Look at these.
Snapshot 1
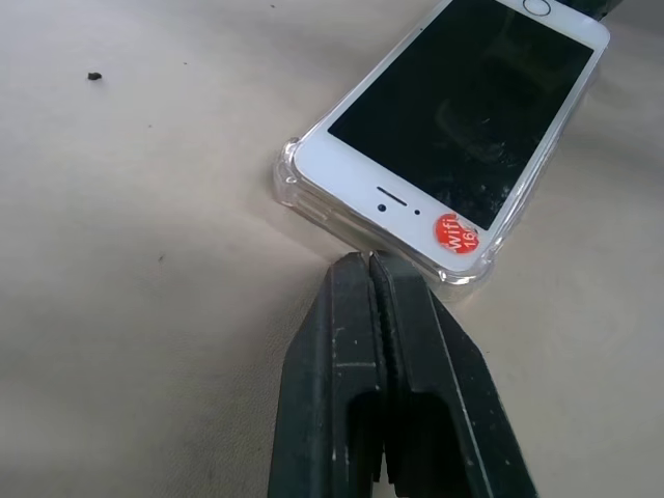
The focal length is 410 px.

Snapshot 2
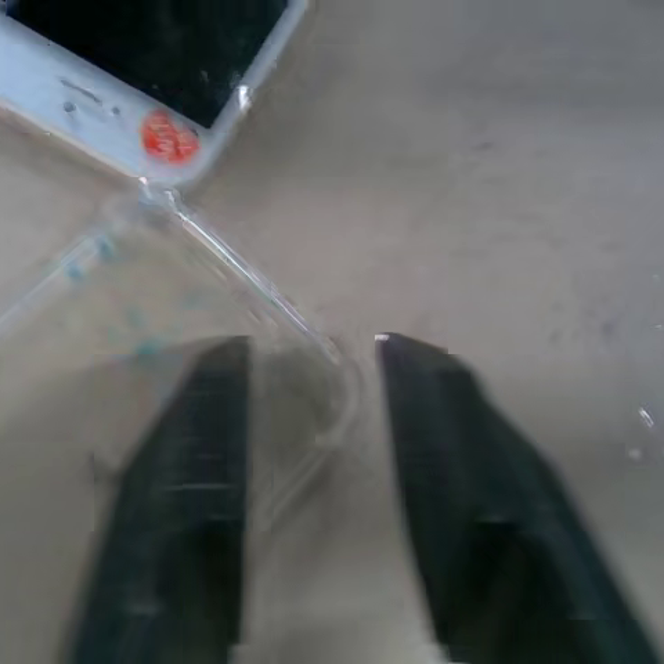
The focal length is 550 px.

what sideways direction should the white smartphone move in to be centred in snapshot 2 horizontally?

right

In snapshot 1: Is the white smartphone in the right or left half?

right

